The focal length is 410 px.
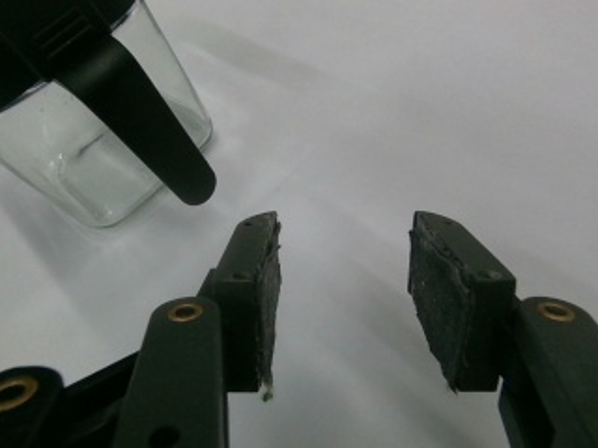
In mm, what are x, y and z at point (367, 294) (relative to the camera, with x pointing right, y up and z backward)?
(23, -23, -134)

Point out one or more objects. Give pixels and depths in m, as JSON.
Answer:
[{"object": "jar", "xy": [94, 140], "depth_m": 0.140}]

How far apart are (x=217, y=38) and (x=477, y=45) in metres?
0.138

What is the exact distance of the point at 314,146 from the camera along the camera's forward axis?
17.2 centimetres

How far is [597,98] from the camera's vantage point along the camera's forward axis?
0.152 metres

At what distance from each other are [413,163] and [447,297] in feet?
0.289

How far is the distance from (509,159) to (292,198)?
8.2 cm

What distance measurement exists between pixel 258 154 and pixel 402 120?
0.063 m

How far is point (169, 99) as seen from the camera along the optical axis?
15.6 cm

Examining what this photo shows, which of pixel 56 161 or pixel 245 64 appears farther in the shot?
pixel 245 64

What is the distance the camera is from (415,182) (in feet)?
0.496

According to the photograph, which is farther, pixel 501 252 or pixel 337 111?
pixel 337 111

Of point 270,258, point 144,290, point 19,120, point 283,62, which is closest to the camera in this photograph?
point 270,258

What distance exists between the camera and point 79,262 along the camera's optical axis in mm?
168

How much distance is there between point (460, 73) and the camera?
17.4 cm

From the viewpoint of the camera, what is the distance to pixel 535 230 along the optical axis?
0.131 metres

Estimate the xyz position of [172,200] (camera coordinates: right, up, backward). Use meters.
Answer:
(-0.053, 0.010, -0.174)

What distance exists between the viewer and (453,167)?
15.1cm
